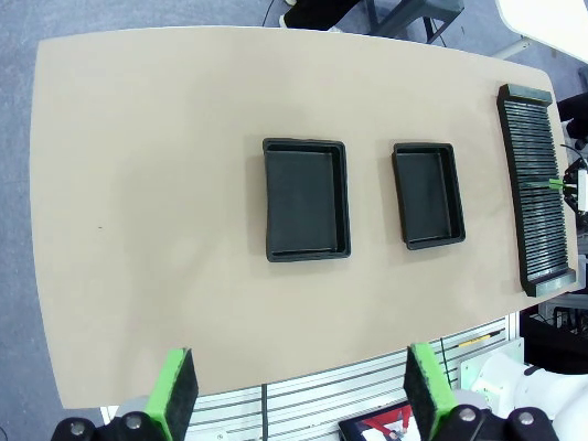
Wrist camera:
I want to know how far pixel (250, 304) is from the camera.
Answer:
23.9in.
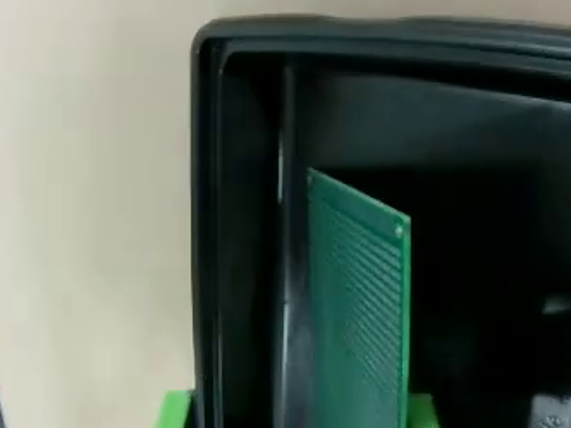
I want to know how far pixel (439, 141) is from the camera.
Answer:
6.4in.
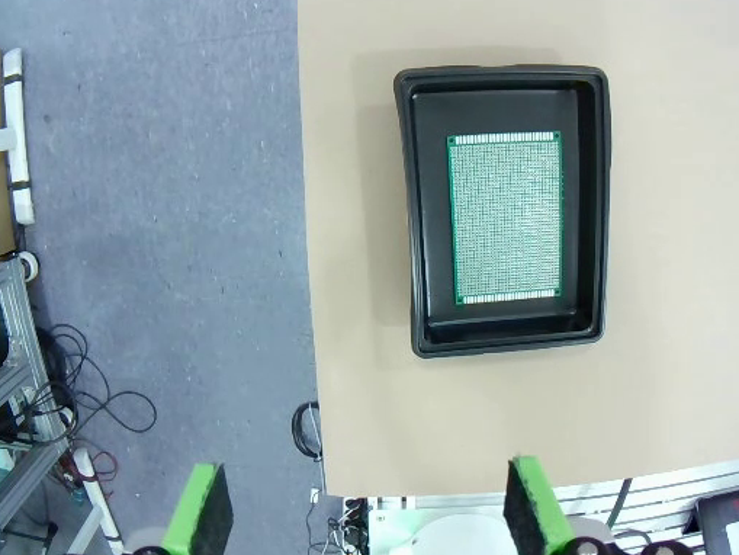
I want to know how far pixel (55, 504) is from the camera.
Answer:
61.3in.
